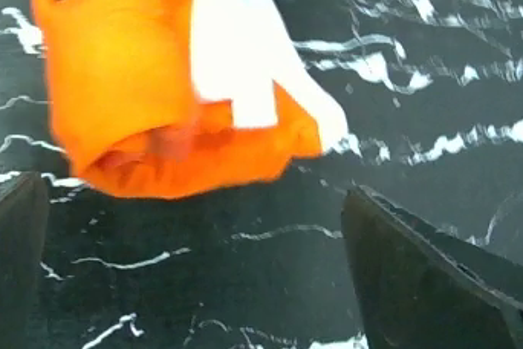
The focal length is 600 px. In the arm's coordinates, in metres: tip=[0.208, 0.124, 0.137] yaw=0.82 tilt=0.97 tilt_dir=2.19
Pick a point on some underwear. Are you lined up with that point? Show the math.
Underwear: at (182, 92)
Going straight down, the gripper lands at: (123, 186)
Offset right in the image ≈ 0.018 m
Offset up in the image ≈ 0.035 m
Image right, in the arm's axes = (cos(yaw), sin(yaw)) = (cos(0.82), sin(0.82)) = (0.682, 0.731)
Image up, in the arm's axes = (-sin(yaw), cos(yaw)) = (-0.731, 0.682)
Move = offset right × image right + offset up × image up = 0.018 × (0.682, 0.731) + 0.035 × (-0.731, 0.682) = (-0.013, 0.037) m
Target = tip + move = (0.208, 0.124) + (-0.013, 0.037) = (0.195, 0.161) m
Length of the move = √((-0.013)² + 0.037²) = 0.039 m
Lined up (within 0.02 m)? 0.039 ≥ 0.02, so no
